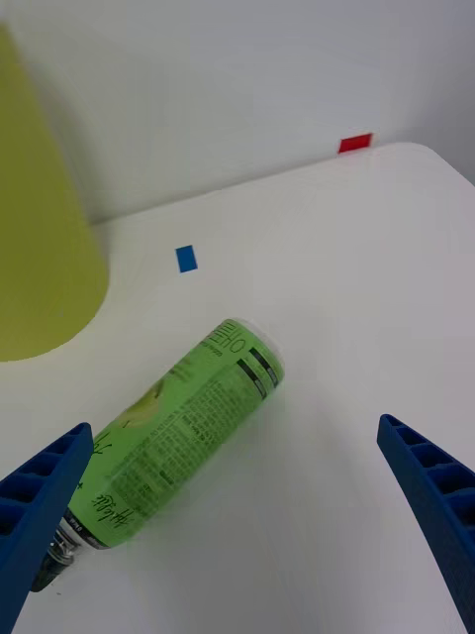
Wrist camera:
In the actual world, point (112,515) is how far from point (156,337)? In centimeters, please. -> 16.8 centimeters
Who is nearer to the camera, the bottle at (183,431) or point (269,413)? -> That would be the bottle at (183,431).
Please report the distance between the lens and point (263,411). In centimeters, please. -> Roughly 30.5 centimeters from the viewpoint.
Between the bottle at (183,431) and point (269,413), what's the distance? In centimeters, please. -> Around 8.4 centimeters.
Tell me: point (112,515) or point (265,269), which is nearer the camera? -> Point (112,515) is the nearer one.
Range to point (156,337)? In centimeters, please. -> Around 36.0 centimeters.
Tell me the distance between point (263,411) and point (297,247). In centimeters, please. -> Around 18.5 centimeters.
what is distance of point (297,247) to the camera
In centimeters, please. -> Estimated at 40.7 centimeters.
